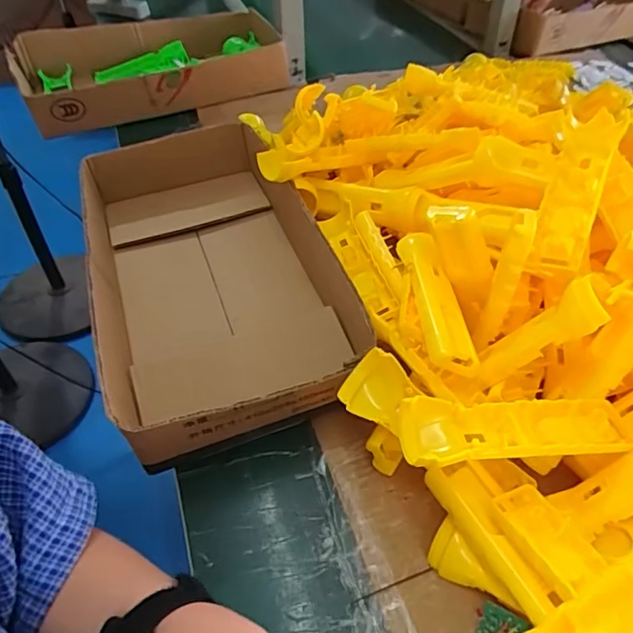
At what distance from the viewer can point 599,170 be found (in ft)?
1.38

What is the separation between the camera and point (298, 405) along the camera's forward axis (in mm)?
437

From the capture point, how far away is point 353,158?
0.62 metres

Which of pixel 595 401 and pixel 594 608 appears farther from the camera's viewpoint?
pixel 595 401

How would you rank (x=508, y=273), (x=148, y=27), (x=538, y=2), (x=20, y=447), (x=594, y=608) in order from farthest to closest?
(x=538, y=2)
(x=148, y=27)
(x=508, y=273)
(x=20, y=447)
(x=594, y=608)

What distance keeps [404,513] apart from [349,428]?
0.284 feet

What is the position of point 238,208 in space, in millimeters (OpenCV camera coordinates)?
(-98, -137, 672)

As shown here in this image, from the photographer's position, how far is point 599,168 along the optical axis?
1.387 feet

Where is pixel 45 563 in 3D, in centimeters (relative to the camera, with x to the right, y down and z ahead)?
(-15.3, 14.0, 30.9)

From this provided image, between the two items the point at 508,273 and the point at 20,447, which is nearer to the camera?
the point at 20,447

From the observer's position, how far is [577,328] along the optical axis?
0.36 m

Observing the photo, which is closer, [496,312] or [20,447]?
[20,447]

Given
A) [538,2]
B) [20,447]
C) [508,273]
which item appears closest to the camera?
[20,447]

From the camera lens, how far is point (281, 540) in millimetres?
407

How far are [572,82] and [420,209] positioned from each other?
643 millimetres

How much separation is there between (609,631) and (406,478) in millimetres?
278

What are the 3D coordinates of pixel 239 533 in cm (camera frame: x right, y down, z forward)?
(-5.9, 16.8, 41.2)

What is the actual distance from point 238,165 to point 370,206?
24.0 centimetres

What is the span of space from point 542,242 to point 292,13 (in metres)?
0.69

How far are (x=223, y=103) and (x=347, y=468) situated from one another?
684 millimetres

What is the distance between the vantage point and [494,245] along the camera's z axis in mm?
473

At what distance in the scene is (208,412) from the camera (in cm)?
39.9

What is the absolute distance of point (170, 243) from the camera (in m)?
0.65
